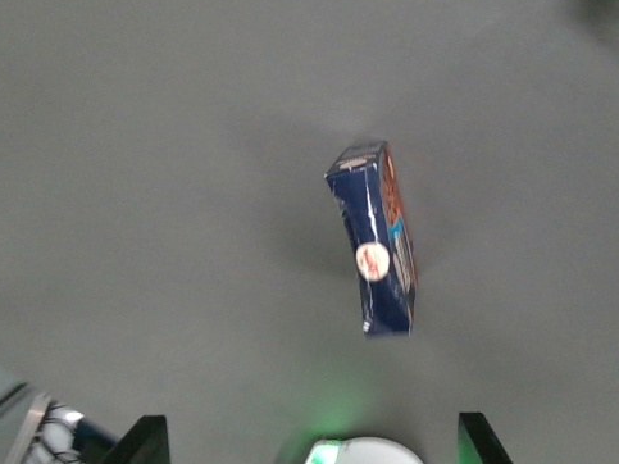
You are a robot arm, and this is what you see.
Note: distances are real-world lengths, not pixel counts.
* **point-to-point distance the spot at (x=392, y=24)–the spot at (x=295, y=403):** 441 millimetres.
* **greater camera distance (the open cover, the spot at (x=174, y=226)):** No open cover visible.
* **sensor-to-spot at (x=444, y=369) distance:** 554 millimetres.
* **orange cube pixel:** Orange cube not visible.
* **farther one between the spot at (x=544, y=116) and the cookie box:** The spot at (x=544, y=116).
